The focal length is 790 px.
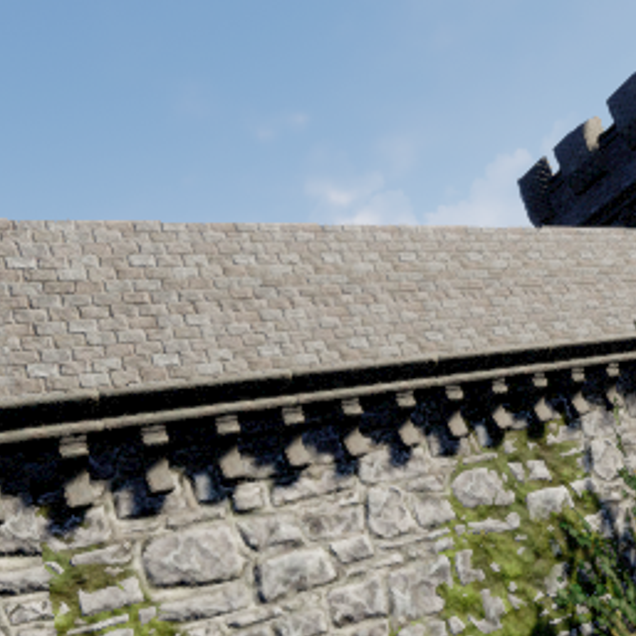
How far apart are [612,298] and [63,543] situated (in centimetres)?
1119

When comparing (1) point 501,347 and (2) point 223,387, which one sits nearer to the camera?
(2) point 223,387

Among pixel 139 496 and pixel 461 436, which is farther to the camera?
pixel 461 436

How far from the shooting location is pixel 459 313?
1361 centimetres

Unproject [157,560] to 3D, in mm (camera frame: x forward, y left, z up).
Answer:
(10206, 2008, -3120)

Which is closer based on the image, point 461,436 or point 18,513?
point 18,513

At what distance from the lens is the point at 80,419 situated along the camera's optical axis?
33.7 ft

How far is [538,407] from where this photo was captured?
1395 centimetres

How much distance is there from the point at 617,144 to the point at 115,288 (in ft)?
62.7

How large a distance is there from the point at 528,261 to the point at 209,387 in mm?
7099

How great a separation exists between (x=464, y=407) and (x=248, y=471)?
4144mm

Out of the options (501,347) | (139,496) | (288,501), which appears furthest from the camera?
(501,347)

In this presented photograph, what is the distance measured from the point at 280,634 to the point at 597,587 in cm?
554

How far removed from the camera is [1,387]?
9936mm

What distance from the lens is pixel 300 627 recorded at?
10533 mm

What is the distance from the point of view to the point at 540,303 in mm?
14625

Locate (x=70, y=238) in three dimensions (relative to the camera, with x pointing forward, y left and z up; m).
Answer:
(11.19, 3.22, 1.00)

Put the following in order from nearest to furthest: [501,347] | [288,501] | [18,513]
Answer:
[18,513], [288,501], [501,347]

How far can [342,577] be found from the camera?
1110cm

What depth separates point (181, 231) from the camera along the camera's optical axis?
12.0m

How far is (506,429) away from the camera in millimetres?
13420

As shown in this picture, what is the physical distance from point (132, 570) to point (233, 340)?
3.39m

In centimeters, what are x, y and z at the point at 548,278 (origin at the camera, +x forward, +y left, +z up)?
(1502, -449, 74)
